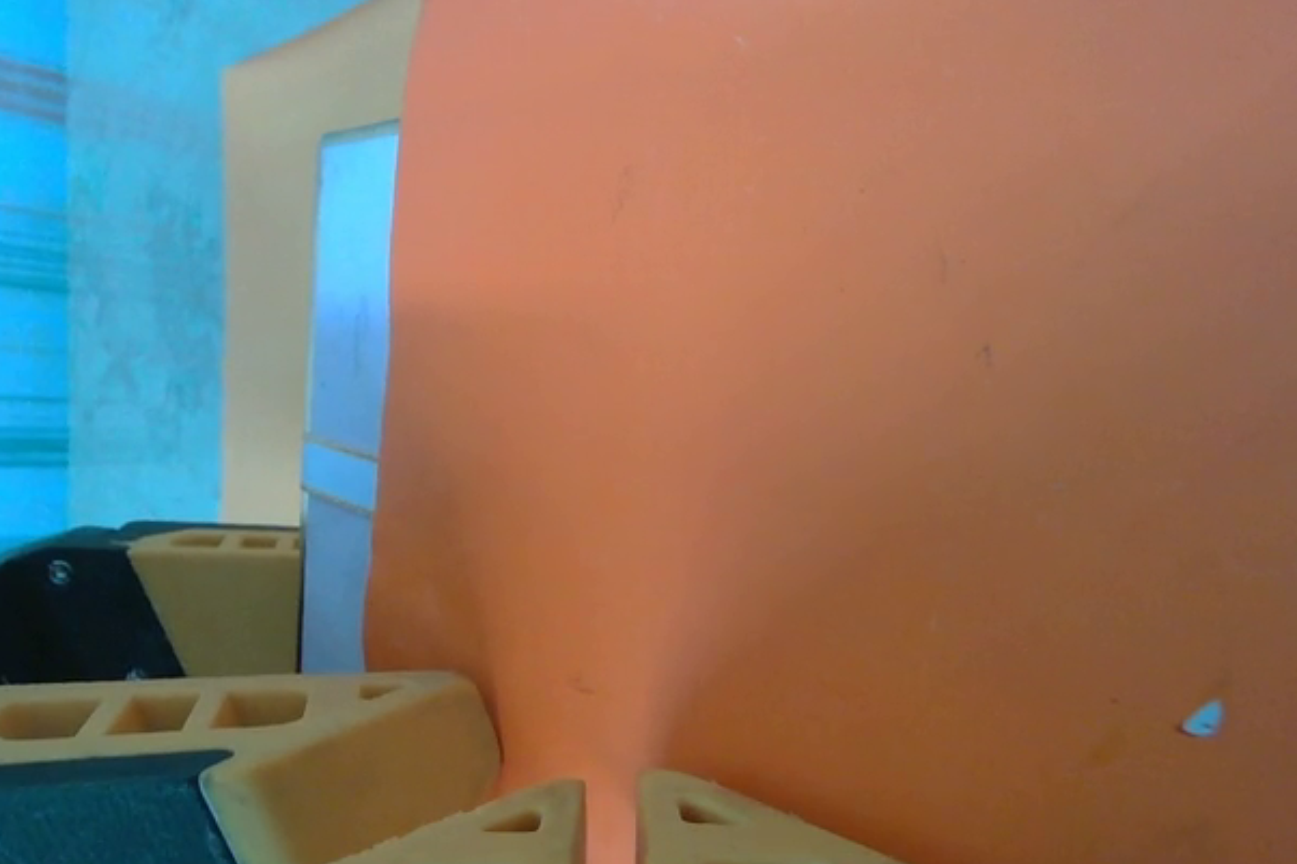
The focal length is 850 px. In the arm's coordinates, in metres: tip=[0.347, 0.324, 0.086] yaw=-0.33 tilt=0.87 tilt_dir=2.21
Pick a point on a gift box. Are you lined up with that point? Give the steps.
Gift box: at (350, 298)
Going straight down, the gripper lands at: (638, 805)
Error right in the picture ≈ -0.059 m
Error up in the picture ≈ 0.067 m
Picture right, in the arm's axes = (cos(yaw), sin(yaw)) = (cos(-0.33), sin(-0.33)) = (0.946, -0.324)
Picture up, in the arm's axes = (-sin(yaw), cos(yaw)) = (0.324, 0.946)
Move = error right · picture right + error up · picture up = -0.059 · (0.946, -0.324) + 0.067 · (0.324, 0.946) = (-0.034, 0.082) m
Goal = tip + move = (0.347, 0.324) + (-0.034, 0.082) = (0.313, 0.406) m
Distance to move = √((-0.034)² + 0.082²) = 0.089 m
Lined up (within 0.02 m)? 0.089 ≥ 0.02, so no
